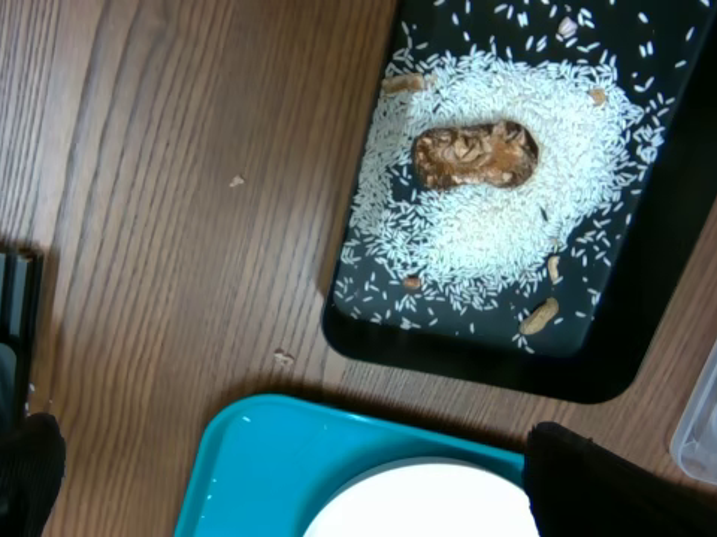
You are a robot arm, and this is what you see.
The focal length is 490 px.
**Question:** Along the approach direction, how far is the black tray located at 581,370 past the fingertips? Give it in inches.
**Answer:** 7.0 inches

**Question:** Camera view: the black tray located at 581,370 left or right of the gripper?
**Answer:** right

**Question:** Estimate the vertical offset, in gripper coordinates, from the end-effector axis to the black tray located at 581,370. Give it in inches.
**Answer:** 4.8 inches down

